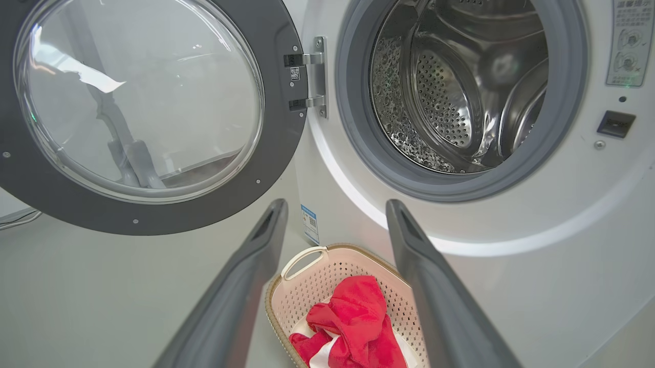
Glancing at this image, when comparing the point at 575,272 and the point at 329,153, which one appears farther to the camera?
the point at 329,153

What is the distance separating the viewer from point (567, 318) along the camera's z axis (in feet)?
0.901

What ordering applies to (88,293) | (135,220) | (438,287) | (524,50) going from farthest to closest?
1. (88,293)
2. (524,50)
3. (135,220)
4. (438,287)

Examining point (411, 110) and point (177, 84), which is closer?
point (177, 84)

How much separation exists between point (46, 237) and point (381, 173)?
106.9 centimetres

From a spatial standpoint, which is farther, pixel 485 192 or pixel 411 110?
pixel 411 110

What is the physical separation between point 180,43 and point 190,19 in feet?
0.096

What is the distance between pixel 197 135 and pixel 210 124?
0.023 meters

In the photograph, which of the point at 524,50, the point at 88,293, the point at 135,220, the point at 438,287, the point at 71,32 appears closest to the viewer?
the point at 438,287

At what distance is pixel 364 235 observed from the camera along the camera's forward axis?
495 millimetres

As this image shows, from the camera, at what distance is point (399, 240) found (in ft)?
0.276

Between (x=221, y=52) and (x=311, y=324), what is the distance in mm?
446

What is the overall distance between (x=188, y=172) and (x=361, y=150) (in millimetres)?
273

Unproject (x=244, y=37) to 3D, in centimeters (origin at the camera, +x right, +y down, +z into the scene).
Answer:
(-11.1, -20.2, 34.2)

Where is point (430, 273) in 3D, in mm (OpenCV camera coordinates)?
(29, 25, 68)

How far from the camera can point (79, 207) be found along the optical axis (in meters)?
0.326

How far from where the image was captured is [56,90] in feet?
0.832

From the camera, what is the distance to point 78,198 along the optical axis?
12.65 inches

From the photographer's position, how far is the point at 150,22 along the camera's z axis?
26.8 centimetres

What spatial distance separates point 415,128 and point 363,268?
41.3 cm

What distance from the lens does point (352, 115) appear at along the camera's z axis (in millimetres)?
430

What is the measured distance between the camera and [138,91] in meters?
0.287

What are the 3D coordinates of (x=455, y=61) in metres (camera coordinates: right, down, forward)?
(0.311, -0.292, 0.590)
